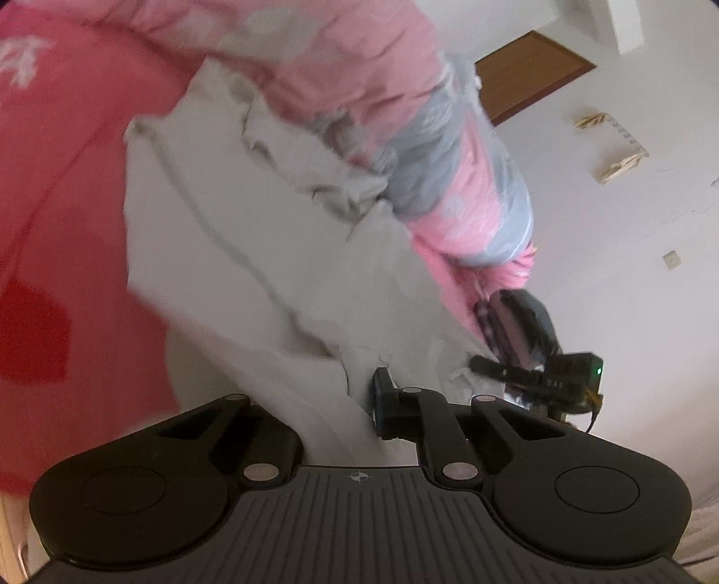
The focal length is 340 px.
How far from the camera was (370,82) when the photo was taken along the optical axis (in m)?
0.373

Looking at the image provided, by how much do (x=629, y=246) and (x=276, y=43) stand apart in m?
1.733

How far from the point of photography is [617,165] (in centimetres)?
133.1

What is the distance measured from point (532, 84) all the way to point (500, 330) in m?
2.147

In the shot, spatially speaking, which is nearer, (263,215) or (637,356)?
(263,215)

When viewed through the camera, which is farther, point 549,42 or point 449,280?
point 549,42

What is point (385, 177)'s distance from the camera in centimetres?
51.7

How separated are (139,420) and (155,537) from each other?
0.104m

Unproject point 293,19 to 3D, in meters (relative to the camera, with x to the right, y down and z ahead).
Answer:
(-0.071, -0.301, 0.265)

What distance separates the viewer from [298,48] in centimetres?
30.7

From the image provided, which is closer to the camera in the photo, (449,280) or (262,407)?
(262,407)

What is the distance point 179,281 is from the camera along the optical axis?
6.77 inches

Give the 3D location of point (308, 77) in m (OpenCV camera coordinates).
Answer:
(-0.066, -0.282, 0.361)

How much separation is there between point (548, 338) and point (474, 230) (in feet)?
0.865

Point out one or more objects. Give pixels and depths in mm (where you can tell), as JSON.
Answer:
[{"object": "white garment", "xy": [269, 269], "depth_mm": 237}, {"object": "red blanket", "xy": [67, 224]}, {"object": "brown door", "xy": [530, 72], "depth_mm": 1842}]

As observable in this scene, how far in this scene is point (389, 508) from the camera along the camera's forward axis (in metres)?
0.053

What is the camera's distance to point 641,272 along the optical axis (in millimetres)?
1205

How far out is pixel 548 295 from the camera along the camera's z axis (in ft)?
5.007
